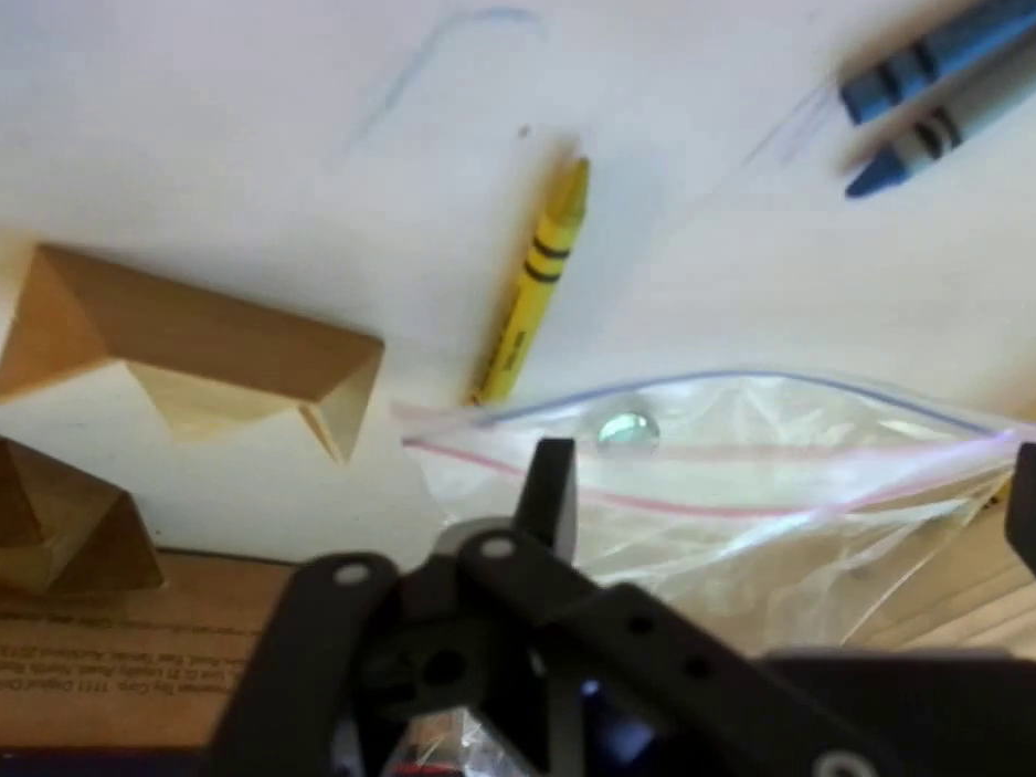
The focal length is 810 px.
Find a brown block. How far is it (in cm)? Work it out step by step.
Position in the image: (232, 360)
Edges: (170, 427), (209, 291)
Apparent size = √((209 - 170)² + (427 - 291)²) = 141 px
Physical size ≈ 2.7 cm
Depth = focal length · physical size / apparent size = 810 · 2.7 / 141 = 15.5 cm
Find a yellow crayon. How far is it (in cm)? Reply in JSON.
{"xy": [561, 217], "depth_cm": 15.2}
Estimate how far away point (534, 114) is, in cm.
14.0
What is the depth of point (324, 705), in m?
0.08
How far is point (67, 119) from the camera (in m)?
0.12
